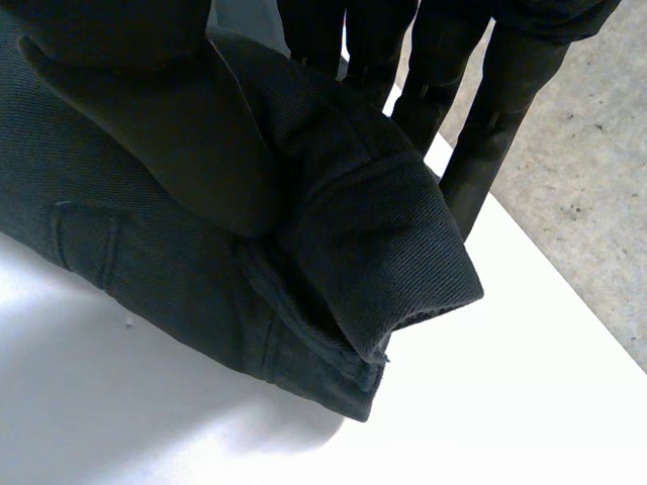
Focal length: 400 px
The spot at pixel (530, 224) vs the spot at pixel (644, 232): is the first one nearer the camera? No.
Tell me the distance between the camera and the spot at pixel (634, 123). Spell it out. Fifty-three centimetres.
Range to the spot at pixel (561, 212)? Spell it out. Sixty-one centimetres.
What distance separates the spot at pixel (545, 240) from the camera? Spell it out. Sixty-three centimetres.
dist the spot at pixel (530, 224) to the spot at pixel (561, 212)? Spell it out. Five centimetres.
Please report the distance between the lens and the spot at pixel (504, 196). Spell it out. Sixty-five centimetres.
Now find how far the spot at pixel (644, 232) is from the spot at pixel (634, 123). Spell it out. Fifteen centimetres.
